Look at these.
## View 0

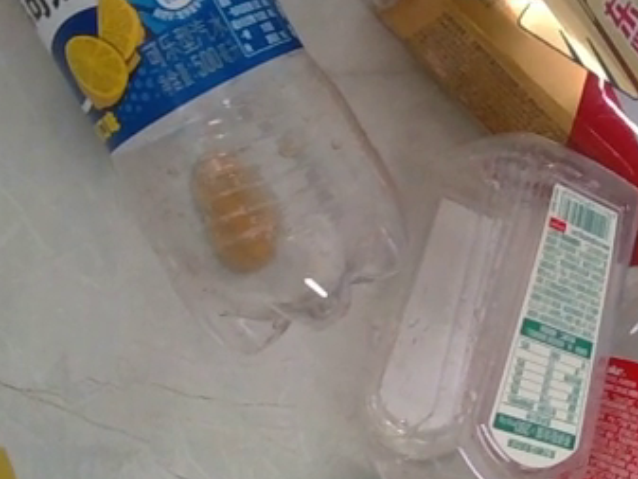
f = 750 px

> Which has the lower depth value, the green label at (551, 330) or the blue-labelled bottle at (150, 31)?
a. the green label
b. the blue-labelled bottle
b
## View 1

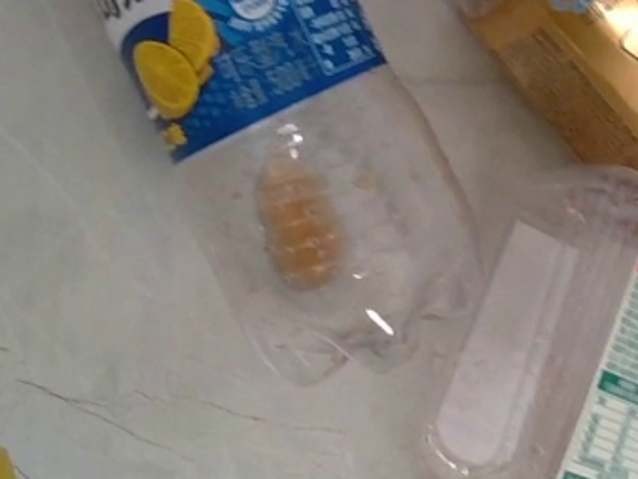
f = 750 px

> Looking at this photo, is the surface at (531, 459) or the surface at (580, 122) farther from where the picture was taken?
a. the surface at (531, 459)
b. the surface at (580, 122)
b
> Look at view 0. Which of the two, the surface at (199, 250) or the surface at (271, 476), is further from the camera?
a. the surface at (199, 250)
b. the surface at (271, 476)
b
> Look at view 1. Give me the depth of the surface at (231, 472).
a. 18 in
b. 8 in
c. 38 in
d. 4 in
b
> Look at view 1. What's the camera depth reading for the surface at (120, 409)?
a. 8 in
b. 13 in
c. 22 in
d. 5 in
a
